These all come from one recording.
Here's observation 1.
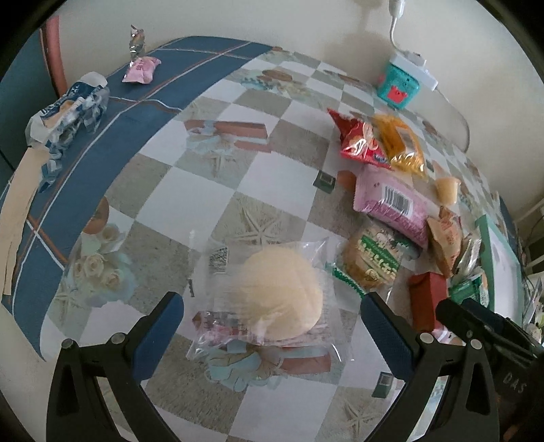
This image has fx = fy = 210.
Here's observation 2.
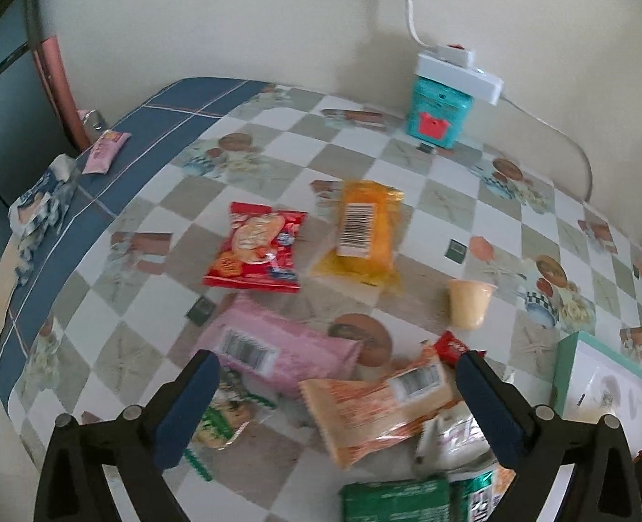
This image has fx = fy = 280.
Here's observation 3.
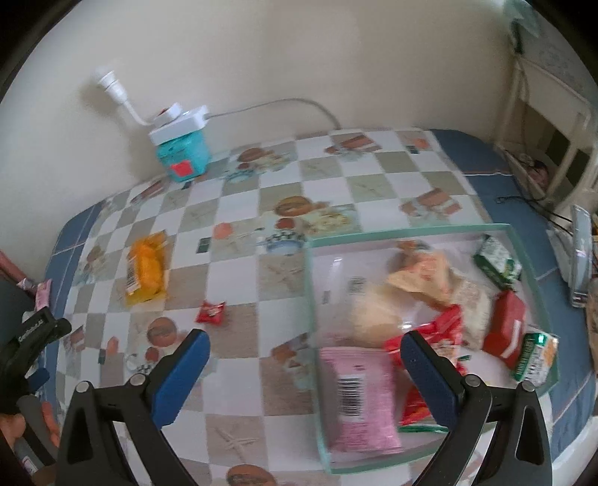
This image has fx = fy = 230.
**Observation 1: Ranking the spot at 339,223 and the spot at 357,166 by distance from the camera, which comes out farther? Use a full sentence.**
For the spot at 339,223 versus the spot at 357,166, the deeper object is the spot at 357,166.

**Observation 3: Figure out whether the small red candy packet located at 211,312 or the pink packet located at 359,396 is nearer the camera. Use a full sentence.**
Of the pink packet located at 359,396 and the small red candy packet located at 211,312, the camera is closer to the pink packet.

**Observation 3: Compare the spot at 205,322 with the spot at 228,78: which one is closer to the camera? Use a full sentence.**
In the comparison between the spot at 205,322 and the spot at 228,78, the closer to the camera is the spot at 205,322.

